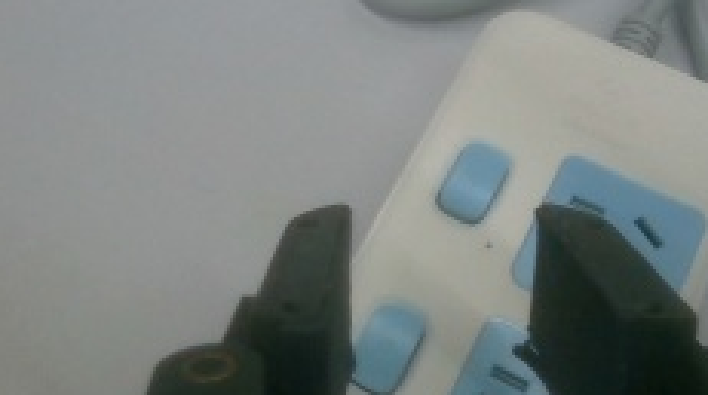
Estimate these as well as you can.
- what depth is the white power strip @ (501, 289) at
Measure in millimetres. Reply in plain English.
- The white power strip @ (501, 289) lies at roughly 142 millimetres from the camera.
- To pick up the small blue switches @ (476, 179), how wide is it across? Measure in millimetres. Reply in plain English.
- The real width of the small blue switches @ (476, 179) is roughly 11 millimetres.
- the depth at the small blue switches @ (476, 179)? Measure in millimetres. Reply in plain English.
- The distance from the camera to the small blue switches @ (476, 179) comes out to 150 millimetres.
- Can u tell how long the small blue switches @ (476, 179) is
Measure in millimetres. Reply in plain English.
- The estimated length of the small blue switches @ (476, 179) is 19 millimetres.
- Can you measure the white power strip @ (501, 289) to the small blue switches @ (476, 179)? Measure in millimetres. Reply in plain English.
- Going straight from the white power strip @ (501, 289) to the small blue switches @ (476, 179) covers 25 millimetres.
